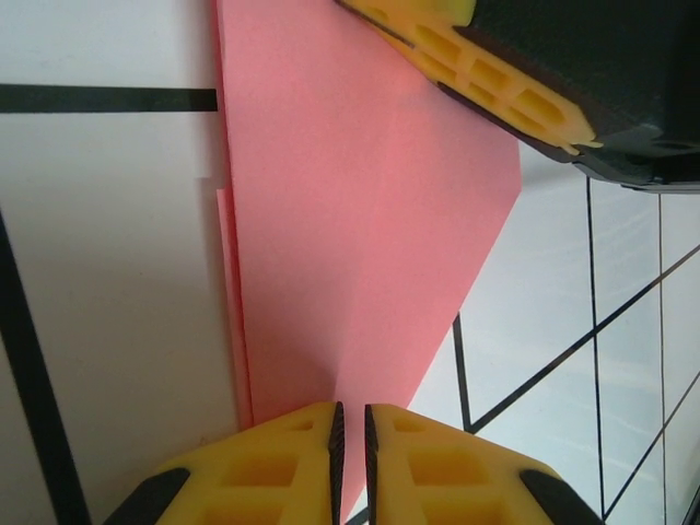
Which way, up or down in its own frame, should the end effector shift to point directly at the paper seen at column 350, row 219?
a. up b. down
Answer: a
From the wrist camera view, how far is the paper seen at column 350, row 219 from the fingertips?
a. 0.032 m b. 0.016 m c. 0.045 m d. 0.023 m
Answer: c
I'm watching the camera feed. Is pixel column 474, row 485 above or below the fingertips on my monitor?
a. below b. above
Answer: a
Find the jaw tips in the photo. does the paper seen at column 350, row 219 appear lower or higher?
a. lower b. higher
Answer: b
